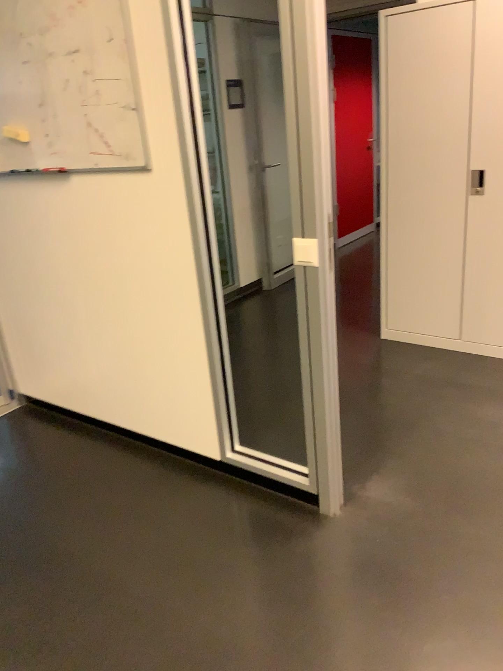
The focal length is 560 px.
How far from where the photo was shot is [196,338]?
2199 mm

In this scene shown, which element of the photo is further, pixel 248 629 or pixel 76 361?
pixel 76 361

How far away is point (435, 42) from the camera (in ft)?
9.45

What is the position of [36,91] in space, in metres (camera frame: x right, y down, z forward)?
(-0.85, -0.95, 2.24)

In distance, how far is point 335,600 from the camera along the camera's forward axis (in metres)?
1.73

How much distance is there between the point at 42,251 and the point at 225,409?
3.89 feet

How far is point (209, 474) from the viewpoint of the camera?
2.41 meters

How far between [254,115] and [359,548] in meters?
3.63

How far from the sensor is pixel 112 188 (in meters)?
2.22

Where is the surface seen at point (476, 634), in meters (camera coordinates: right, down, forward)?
(0.64, 0.87, 1.59)

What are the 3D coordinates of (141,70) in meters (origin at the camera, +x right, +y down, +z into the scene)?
(-0.37, -0.88, 1.90)

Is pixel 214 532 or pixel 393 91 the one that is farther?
pixel 393 91

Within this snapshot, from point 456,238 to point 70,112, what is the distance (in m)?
2.13

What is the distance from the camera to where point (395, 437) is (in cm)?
255

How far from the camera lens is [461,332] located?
10.9ft

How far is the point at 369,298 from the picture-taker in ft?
14.7

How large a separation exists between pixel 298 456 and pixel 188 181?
123 centimetres

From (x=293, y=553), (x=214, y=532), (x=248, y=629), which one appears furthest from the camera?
(x=214, y=532)

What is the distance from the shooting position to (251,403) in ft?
9.75

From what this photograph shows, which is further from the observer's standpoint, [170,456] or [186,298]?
[170,456]

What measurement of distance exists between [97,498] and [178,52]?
5.70 ft

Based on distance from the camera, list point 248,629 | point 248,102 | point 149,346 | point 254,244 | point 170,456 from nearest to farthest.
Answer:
point 248,629, point 149,346, point 170,456, point 248,102, point 254,244

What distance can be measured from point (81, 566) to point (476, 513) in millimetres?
1439
